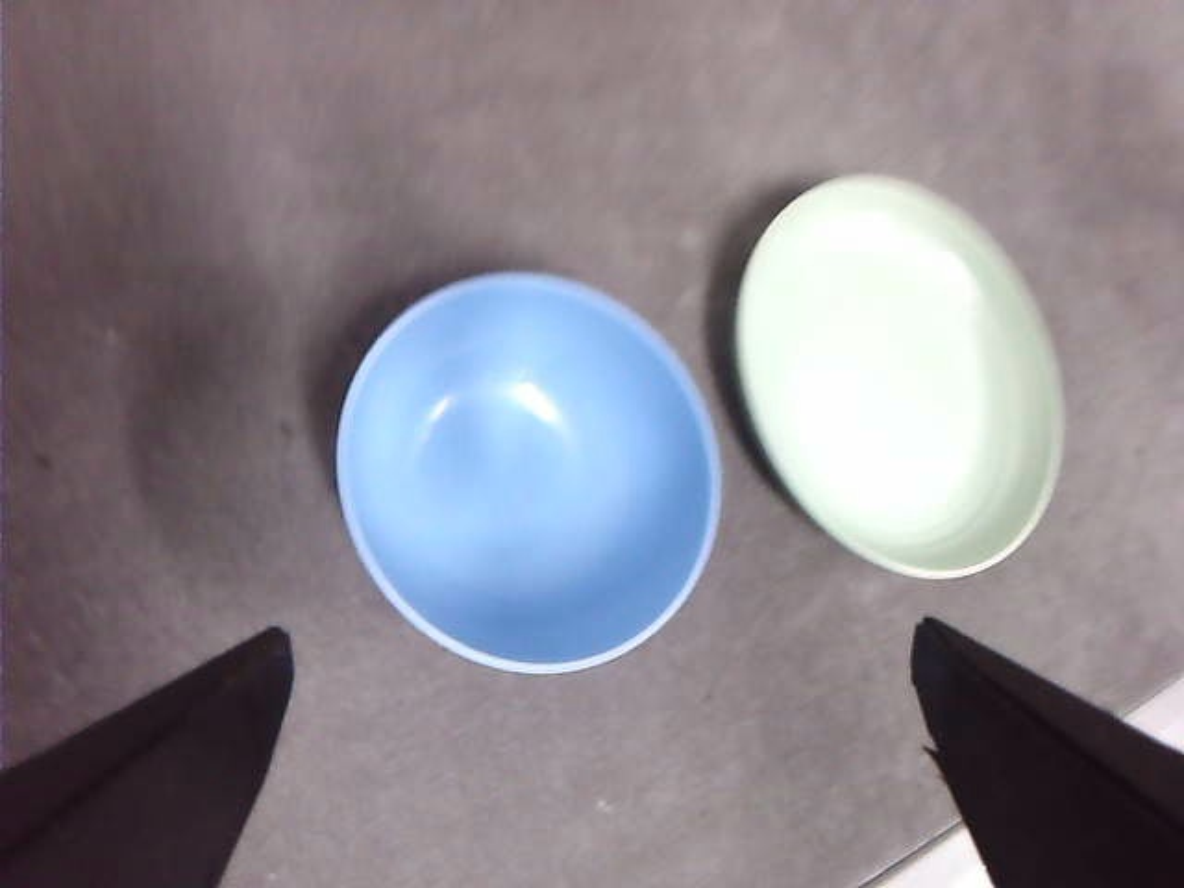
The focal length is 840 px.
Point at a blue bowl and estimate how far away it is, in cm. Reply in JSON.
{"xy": [526, 472], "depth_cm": 33.2}
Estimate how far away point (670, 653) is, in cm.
35.0
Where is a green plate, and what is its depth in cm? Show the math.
Position in the image: (903, 374)
Opposite edges: (780, 212), (1018, 544)
Size in the image = sqrt((1018 - 780)^2 + (544 - 212)^2) = 408 px
Actual size ≈ 20.0 cm
Depth = focal length * actual size / size in the image = 840 * 20.0 / 408 = 41.2 cm
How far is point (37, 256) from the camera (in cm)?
28.2
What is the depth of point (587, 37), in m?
0.401
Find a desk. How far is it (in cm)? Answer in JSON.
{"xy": [221, 222], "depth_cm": 30.9}
